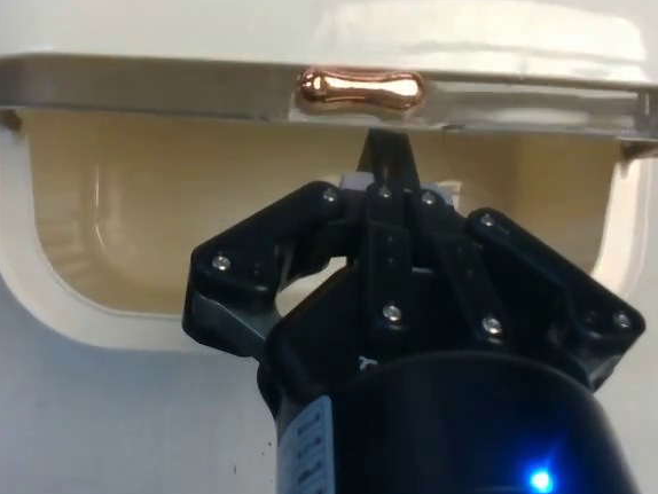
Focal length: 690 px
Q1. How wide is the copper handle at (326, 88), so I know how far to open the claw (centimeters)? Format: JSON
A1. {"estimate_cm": 1.2}

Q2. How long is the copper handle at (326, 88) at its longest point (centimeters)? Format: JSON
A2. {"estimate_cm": 4.9}

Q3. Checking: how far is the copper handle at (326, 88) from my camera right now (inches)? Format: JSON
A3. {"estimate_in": 10.5}

